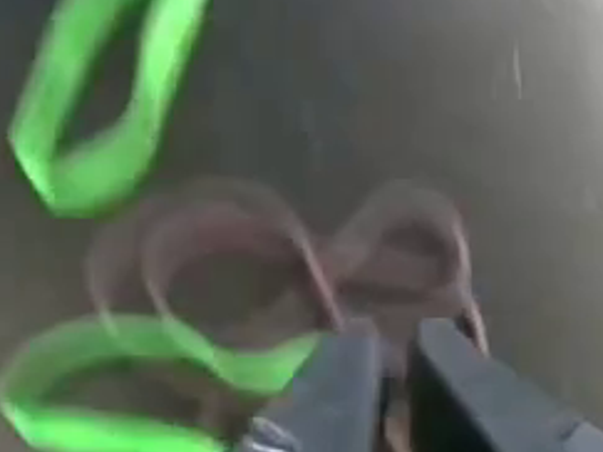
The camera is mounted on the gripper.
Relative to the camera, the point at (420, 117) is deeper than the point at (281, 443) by 13.8 centimetres.
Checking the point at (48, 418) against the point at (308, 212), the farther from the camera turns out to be the point at (308, 212).
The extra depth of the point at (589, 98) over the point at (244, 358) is 4.4 centimetres.
